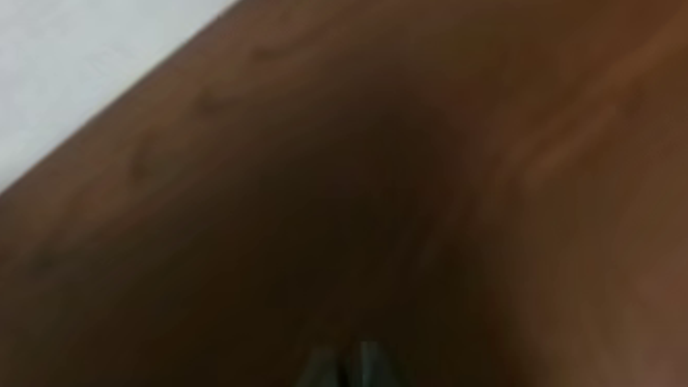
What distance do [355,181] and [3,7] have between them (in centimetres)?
33.2

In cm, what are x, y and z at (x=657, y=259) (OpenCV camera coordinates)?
(23.1, 4.8, 49.7)

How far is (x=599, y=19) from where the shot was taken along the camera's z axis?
56.4 centimetres

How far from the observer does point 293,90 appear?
65.2 cm

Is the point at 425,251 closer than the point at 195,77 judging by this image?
Yes

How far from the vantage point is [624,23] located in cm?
55.5

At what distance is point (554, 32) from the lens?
22.65 inches

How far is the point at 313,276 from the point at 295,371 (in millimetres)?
80

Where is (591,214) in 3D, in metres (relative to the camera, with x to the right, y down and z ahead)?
(0.192, 0.015, 0.522)

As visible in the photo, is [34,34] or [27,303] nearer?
[34,34]

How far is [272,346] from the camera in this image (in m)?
0.58

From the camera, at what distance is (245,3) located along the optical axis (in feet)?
2.31

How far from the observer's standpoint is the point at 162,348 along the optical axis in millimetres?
618

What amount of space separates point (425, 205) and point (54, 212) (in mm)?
399

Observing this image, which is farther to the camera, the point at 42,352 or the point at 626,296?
the point at 42,352

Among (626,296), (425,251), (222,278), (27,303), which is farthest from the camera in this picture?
(27,303)

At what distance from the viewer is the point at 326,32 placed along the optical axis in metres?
0.66

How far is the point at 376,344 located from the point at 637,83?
0.30 metres

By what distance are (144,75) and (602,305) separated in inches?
19.43

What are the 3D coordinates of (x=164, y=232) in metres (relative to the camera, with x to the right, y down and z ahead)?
(-0.173, 0.037, 0.654)

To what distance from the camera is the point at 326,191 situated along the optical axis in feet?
1.99

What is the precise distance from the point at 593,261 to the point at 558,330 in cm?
5.8

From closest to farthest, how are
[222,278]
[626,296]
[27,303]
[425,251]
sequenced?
[626,296]
[425,251]
[222,278]
[27,303]
